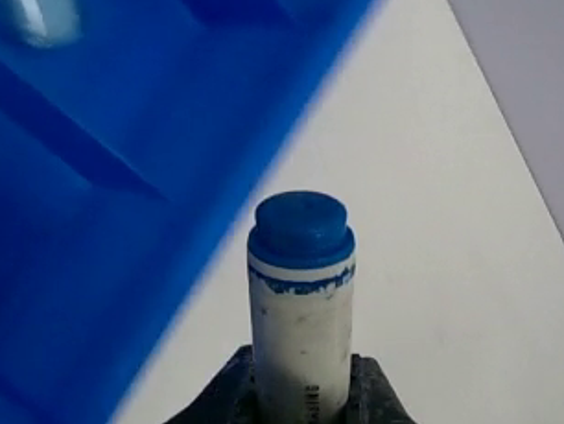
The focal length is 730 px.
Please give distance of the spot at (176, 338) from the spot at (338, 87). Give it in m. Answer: They're about 0.153 m apart.
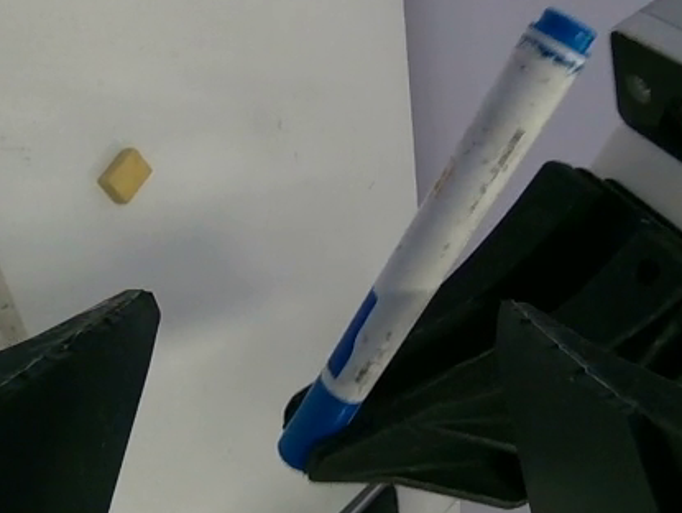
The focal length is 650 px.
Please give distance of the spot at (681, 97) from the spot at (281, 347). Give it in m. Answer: They're about 0.458 m apart.
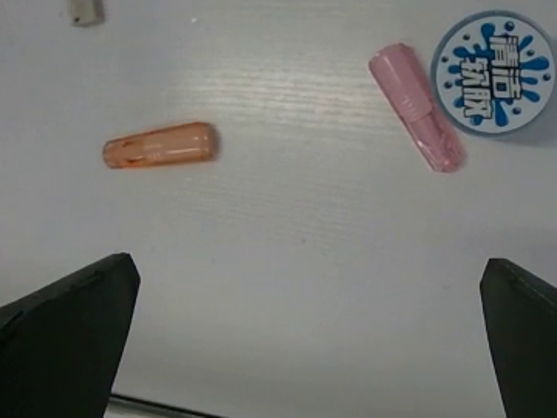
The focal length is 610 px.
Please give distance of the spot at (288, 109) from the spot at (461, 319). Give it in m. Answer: They're about 0.177 m apart.
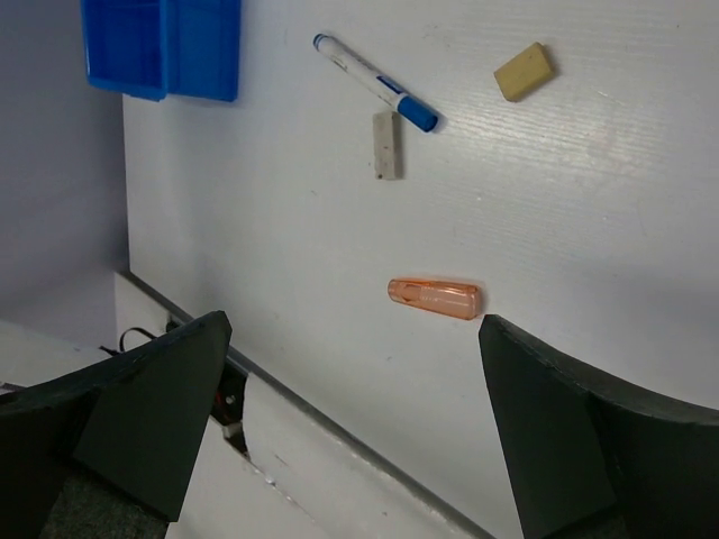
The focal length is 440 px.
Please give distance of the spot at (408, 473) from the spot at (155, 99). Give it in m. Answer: They're about 0.451 m apart.
